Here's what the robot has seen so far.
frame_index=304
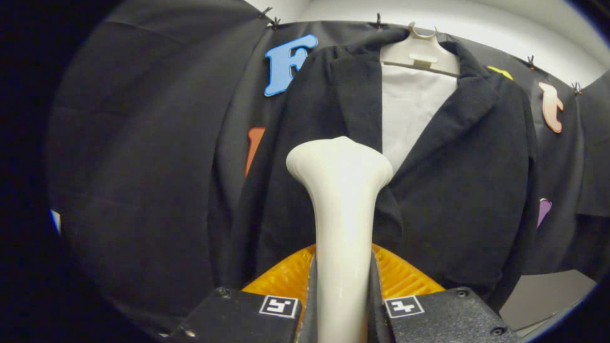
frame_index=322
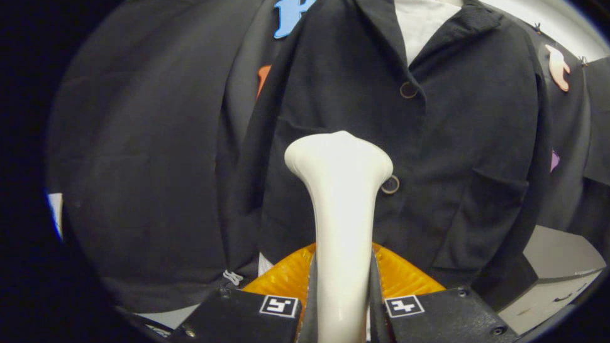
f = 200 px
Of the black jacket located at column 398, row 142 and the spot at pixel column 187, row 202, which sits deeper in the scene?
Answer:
The spot at pixel column 187, row 202
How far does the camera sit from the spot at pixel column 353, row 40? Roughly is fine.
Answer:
Roughly 19 cm
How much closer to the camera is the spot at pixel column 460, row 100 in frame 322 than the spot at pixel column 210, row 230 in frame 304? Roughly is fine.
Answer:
67 cm
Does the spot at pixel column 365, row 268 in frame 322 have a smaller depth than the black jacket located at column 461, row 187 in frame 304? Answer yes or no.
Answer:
Yes
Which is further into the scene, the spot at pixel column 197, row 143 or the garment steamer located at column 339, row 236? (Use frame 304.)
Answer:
The spot at pixel column 197, row 143
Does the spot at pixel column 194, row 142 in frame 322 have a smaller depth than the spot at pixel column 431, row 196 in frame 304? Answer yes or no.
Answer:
No
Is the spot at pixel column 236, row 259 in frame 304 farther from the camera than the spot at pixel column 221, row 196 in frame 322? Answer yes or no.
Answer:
No
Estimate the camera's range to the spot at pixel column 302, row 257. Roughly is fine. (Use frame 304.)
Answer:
Roughly 12 cm
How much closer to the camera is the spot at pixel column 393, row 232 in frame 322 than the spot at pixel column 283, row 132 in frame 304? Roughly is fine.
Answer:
4 cm
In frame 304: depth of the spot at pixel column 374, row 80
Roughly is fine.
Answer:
Roughly 22 cm
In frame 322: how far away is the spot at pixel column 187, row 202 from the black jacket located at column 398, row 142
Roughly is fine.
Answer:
Roughly 85 cm
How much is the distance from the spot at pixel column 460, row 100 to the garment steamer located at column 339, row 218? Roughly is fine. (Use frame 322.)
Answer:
Roughly 19 cm
